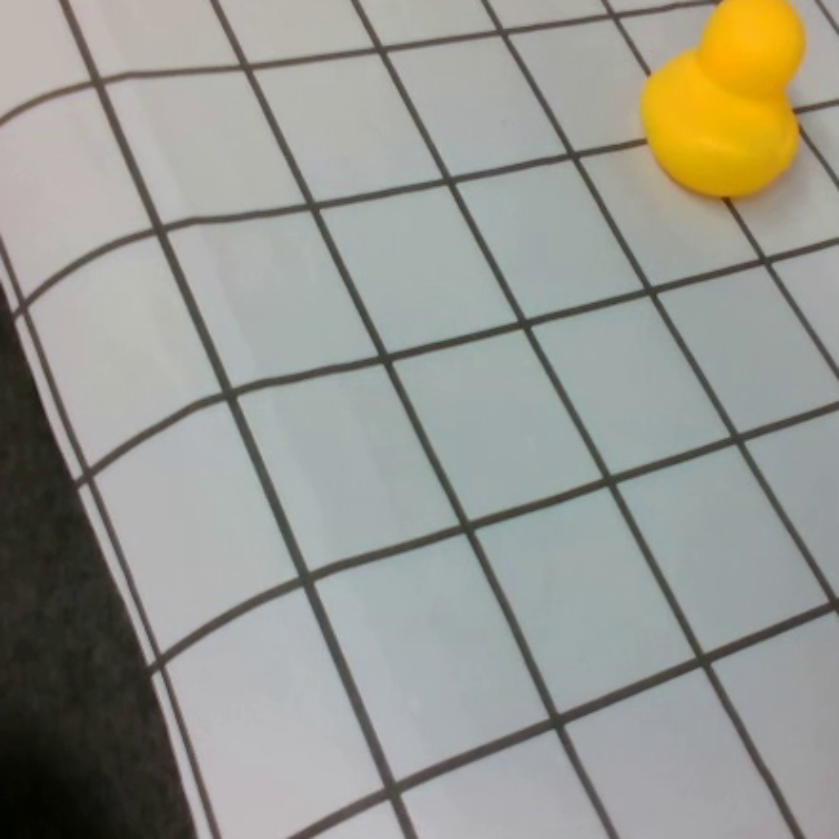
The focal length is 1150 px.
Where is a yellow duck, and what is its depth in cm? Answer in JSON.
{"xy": [723, 105], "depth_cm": 31.3}
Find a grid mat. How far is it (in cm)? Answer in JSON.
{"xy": [449, 465], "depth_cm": 26.2}
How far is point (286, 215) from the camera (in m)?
0.28
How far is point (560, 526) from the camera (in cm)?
26.2
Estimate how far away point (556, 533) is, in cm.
26.1
